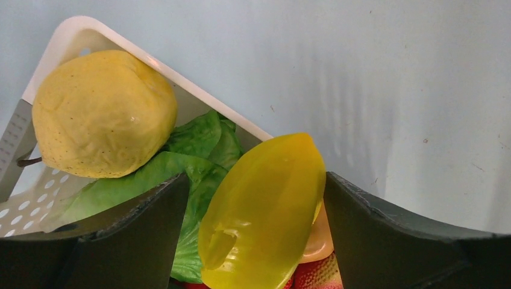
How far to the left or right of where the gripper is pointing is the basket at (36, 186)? 16.6 centimetres left
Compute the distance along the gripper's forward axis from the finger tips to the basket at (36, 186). 2.0 centimetres
